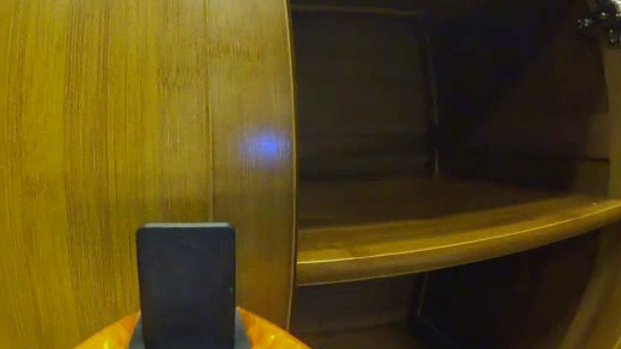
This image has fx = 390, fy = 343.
In this photo, of the spot at pixel (346, 118) and the spot at pixel (222, 301), the more distant one is the spot at pixel (346, 118).
In this photo, of the spot at pixel (242, 256) and the spot at pixel (447, 11), the one closer to the camera is the spot at pixel (242, 256).
The spot at pixel (284, 343) is at a depth of 5 inches.
Along the camera's viewing axis, the spot at pixel (254, 314) is 6 inches out.
